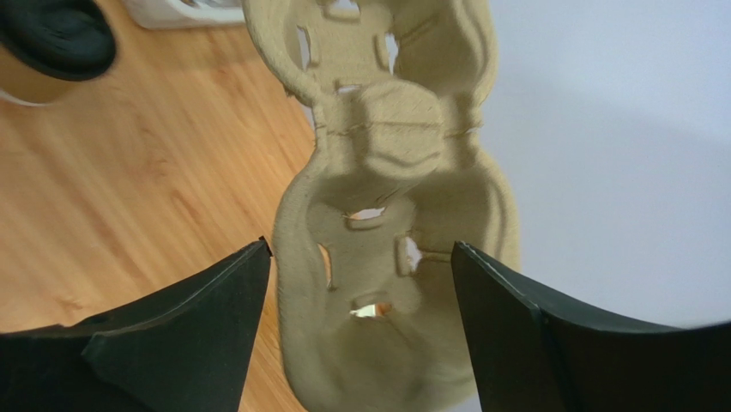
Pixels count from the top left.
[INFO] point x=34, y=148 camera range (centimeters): 35.1
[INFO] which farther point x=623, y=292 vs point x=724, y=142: point x=623, y=292
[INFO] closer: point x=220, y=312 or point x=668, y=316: point x=220, y=312
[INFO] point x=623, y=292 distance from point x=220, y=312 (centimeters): 75.4
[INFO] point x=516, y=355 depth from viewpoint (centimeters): 8.7
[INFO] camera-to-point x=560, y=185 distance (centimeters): 61.0
